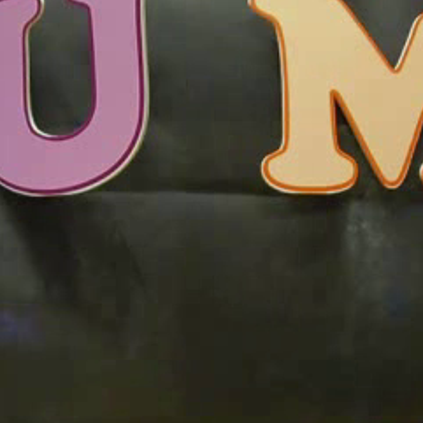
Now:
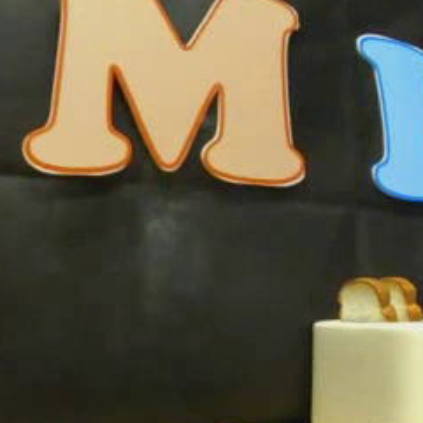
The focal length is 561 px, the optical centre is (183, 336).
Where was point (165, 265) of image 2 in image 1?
[391, 275]
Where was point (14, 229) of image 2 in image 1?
[254, 242]
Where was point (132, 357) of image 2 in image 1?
[363, 361]
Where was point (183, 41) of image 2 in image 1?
[391, 64]
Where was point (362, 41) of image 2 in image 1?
out of view
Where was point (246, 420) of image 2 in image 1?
out of view
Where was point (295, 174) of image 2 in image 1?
out of view
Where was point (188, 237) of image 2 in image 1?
[410, 249]
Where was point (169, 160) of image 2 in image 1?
[391, 178]
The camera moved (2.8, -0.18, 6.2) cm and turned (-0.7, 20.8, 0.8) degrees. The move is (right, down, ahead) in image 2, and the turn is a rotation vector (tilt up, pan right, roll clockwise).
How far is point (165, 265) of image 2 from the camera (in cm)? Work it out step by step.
In image 1: (391, 275)
Lens distortion: too large to triangulate
Depth: about 61.4 cm
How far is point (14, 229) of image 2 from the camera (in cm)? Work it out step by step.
In image 1: (254, 242)
Lens distortion: too large to triangulate
Depth: about 55.0 cm
